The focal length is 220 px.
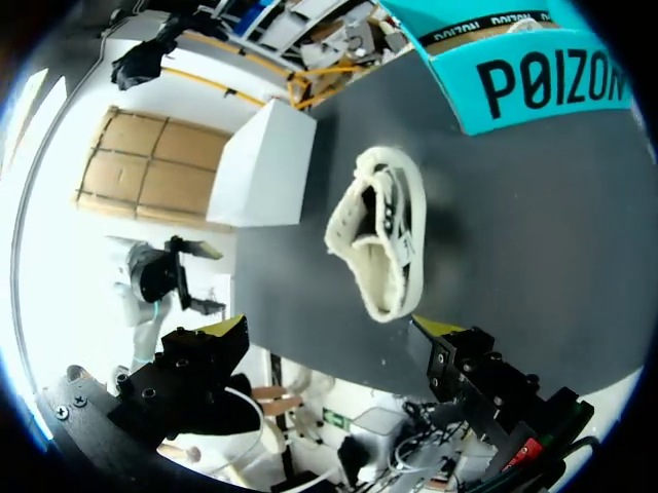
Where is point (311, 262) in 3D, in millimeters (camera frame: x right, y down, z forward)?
(-37, 39, 463)

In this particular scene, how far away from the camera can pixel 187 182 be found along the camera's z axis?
49.19 inches

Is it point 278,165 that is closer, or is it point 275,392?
point 278,165

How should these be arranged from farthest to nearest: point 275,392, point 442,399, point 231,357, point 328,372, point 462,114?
point 275,392
point 328,372
point 462,114
point 231,357
point 442,399

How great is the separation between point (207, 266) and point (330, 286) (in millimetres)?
1341

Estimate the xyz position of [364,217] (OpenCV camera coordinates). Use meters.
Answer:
(0.051, -0.038, 0.304)

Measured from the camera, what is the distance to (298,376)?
1485mm

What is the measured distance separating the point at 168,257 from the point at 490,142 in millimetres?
534

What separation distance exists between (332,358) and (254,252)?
0.420m

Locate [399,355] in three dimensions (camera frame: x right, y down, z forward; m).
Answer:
(0.108, 0.170, 0.288)

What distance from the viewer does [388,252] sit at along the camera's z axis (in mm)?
239

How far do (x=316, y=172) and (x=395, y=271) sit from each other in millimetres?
336

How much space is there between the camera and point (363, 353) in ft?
1.095

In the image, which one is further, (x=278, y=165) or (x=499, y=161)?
(x=278, y=165)

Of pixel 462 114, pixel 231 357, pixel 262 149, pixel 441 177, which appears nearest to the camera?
pixel 231 357

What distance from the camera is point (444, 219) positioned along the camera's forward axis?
0.891 ft

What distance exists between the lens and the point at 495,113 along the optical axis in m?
0.184

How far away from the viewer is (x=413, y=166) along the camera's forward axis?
0.296m

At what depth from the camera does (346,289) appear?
1.250 ft

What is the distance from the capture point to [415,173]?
0.292 m

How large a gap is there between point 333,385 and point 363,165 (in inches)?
56.61

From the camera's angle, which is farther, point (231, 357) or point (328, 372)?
point (328, 372)

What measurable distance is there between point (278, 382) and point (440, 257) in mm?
1881
